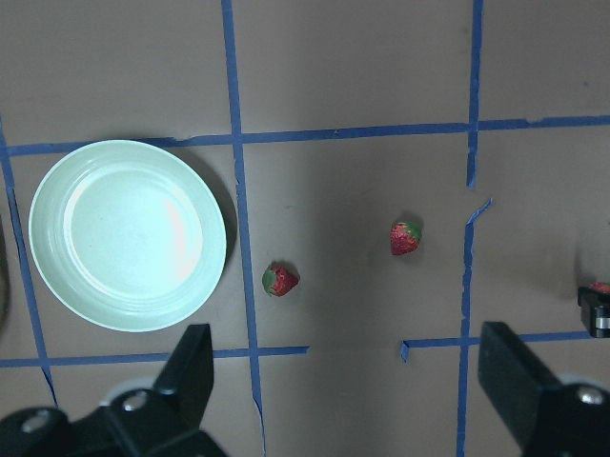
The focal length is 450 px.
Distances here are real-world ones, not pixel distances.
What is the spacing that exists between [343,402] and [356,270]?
161mm

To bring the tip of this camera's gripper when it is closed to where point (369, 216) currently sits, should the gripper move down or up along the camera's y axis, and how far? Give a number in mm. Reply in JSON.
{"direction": "up", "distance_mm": 49}

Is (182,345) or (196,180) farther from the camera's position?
(196,180)

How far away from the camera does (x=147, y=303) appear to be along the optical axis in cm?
47.6

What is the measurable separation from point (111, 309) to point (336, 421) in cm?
28.4

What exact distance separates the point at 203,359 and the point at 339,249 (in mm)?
348

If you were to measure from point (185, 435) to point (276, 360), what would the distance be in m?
0.437

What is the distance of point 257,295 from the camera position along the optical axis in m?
0.486

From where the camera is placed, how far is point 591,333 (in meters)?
0.460

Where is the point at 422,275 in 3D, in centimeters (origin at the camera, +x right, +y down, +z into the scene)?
(11.9, 5.3, 48.3)

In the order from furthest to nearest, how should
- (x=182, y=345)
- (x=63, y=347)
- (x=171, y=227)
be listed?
(x=63, y=347) → (x=171, y=227) → (x=182, y=345)

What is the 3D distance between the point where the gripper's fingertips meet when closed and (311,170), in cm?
31.1

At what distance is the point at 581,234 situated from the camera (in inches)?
18.74

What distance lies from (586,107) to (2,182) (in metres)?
0.596

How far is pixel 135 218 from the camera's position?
0.460 m

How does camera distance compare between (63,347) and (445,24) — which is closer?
(445,24)

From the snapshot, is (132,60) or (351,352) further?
(351,352)

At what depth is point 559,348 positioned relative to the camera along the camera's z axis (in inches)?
19.94

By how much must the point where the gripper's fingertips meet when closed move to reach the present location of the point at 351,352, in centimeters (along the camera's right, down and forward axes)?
(3.2, 10.4, 34.4)

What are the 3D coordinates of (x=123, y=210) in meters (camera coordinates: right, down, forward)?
(-0.194, -0.016, 0.458)

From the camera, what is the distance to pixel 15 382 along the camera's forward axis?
508 millimetres

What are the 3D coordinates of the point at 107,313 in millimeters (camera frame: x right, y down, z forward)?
(-217, 92, 470)

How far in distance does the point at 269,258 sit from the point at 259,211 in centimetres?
5.2

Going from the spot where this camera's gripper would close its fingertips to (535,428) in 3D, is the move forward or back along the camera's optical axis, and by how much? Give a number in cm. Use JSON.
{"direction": "back", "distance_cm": 5.8}

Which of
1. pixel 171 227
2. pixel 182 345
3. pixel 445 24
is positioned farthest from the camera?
pixel 171 227

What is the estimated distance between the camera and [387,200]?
1.519 feet

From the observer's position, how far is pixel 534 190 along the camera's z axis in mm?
464
